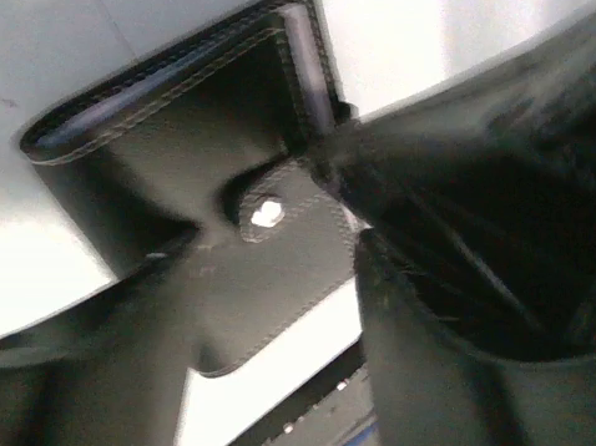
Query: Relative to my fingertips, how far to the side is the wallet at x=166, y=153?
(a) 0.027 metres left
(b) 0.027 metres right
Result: (a)
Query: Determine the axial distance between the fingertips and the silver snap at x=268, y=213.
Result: 0.013 metres
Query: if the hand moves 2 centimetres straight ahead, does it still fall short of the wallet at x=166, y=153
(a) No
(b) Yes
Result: (a)
